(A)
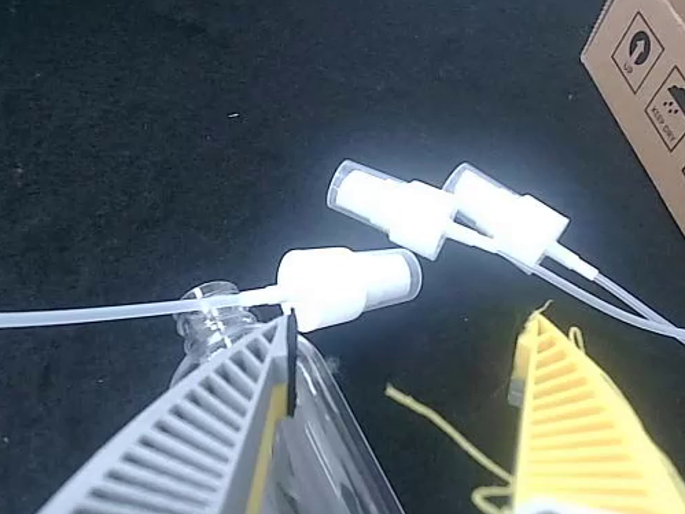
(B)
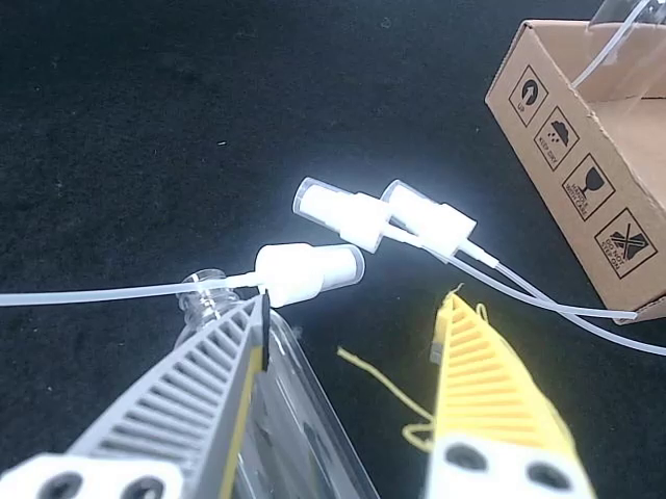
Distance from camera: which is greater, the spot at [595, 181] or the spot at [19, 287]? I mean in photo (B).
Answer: spot at [595, 181]
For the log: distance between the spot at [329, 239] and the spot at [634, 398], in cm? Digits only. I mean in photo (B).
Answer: 14.1
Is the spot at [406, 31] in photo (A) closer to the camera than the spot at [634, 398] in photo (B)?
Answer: no
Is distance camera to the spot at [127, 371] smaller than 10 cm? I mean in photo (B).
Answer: no
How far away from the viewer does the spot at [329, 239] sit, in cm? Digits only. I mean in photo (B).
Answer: 21.2
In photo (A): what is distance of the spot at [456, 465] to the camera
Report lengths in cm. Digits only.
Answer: 18.0
